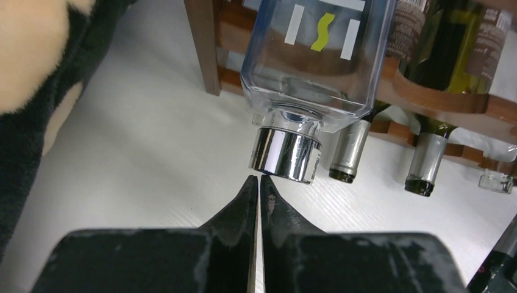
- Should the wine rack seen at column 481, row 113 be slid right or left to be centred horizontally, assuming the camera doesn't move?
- left
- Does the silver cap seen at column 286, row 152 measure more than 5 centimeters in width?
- no
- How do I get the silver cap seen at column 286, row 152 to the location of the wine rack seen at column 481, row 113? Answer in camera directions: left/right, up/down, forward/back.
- right: 13.9 centimeters / up: 2.6 centimeters / forward: 5.7 centimeters
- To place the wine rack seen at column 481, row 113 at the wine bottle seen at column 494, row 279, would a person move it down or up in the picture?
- down
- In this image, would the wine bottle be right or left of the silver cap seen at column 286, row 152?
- right
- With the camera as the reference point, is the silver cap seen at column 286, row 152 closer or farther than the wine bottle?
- closer
